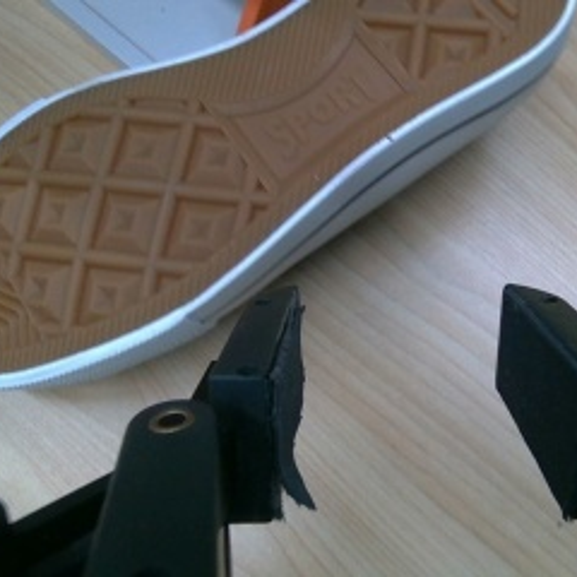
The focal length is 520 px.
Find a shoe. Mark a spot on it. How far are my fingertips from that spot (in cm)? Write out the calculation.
Where the fingertips would meet: at (398, 318), depth ≈ 11.2 cm
Shoe: at (157, 186), depth ≈ 16.5 cm
Ahead = object depth - fingertip depth = 16.5 - 11.2 = 5.3 cm
Right of the fingertips ≈ -7.2 cm
Down from the fingertips ≈ -3.9 cm
Straight-line distance = sqrt(ahead^2 + right^2 + down^2) = sqrt(5.3^2 + (-7.2)^2 + (-3.9)^2) = 9.8 cm
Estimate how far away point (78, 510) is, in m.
0.063
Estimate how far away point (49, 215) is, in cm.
16.8
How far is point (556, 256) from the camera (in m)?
0.225
